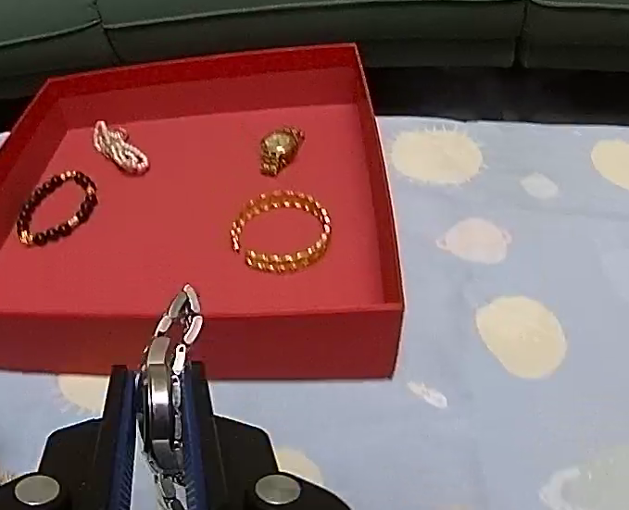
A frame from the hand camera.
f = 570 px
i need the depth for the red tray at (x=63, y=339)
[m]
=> approximately 0.235 metres
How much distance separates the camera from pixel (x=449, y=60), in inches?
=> approximately 35.9 inches
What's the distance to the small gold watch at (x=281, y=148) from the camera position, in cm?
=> approximately 36.0 centimetres
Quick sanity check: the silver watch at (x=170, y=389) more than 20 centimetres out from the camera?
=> no
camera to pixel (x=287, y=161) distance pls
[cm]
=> approximately 36.9 centimetres
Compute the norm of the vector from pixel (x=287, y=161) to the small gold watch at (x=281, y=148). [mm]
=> approximately 12 millimetres
